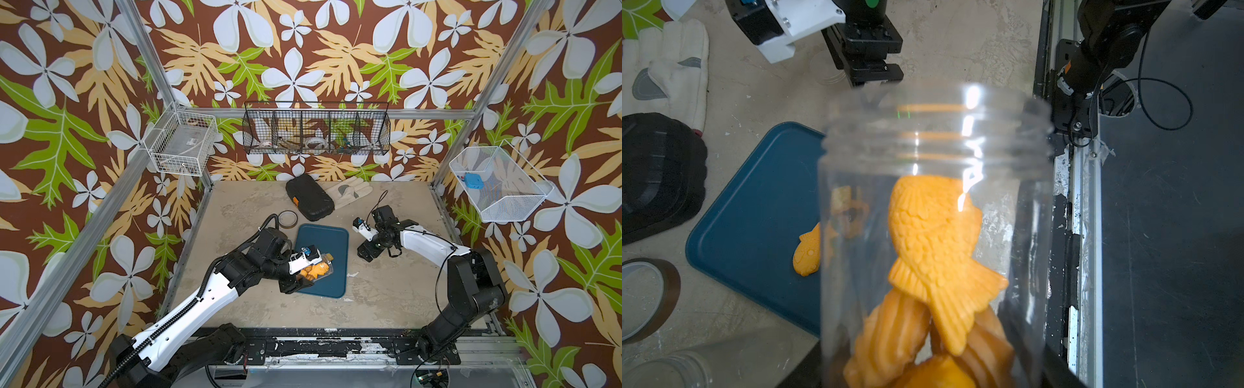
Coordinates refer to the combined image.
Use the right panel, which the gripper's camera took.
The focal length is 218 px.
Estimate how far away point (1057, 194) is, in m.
0.33
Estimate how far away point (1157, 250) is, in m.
0.30
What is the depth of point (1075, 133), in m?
0.35
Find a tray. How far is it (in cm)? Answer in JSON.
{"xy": [750, 201], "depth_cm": 30.9}
